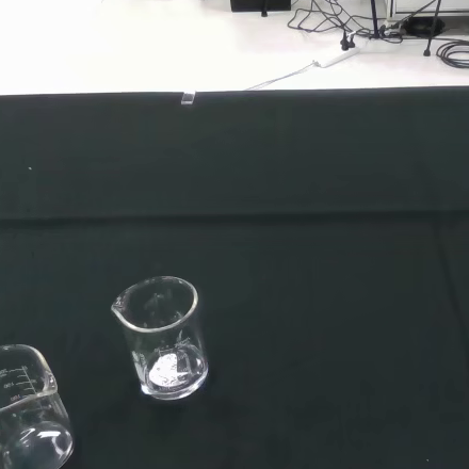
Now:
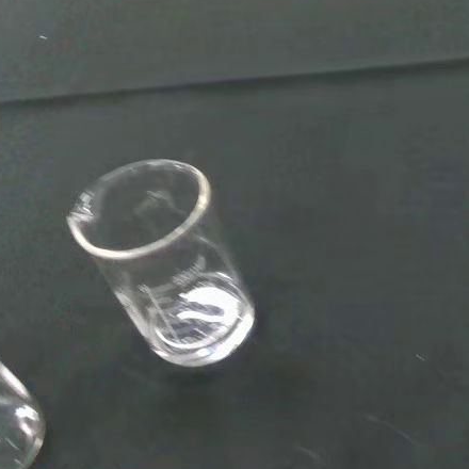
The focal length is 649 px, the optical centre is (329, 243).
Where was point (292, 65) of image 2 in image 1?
[225, 207]
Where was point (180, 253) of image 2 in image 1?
[177, 330]
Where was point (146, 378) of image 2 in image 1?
[140, 409]
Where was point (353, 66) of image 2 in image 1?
[267, 211]
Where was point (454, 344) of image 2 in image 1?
[328, 387]
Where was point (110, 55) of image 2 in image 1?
[88, 189]
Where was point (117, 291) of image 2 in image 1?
[134, 352]
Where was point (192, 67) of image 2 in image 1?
[153, 203]
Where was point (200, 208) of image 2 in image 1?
[193, 306]
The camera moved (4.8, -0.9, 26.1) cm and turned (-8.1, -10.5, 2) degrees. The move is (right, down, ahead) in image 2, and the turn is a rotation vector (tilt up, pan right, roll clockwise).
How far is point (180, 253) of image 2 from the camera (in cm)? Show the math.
Match in image 1: (177, 330)
Lens distortion: small
Without the rotation = (177, 330) rotated by (8.1, 10.5, -2) degrees = (301, 240)
Shift in x = 301 - 180 = 121 px
Pixels from centre = 301 - 329 = -28 px
Depth = (focal length * move right - pixels from centre * move ahead) / shift = (649 * 4.8 - (-28) * 26.1) / 121 = (3115.2 - (-730.8)) / 121 = 3846 / 121 = 31.8 cm
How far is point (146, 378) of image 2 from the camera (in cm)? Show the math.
Match in image 1: (140, 409)
Lens distortion: small
Without the rotation = (140, 409) rotated by (8.1, 10.5, -2) degrees = (271, 314)
Shift in x = 271 - 146 = 125 px
Pixels from centre = 271 - 329 = -58 px
Depth = (focal length * move right - pixels from centre * move ahead) / shift = (649 * 4.8 - (-58) * 26.1) / 125 = (3115.2 - (-1513.8)) / 125 = 4629 / 125 = 37.0 cm
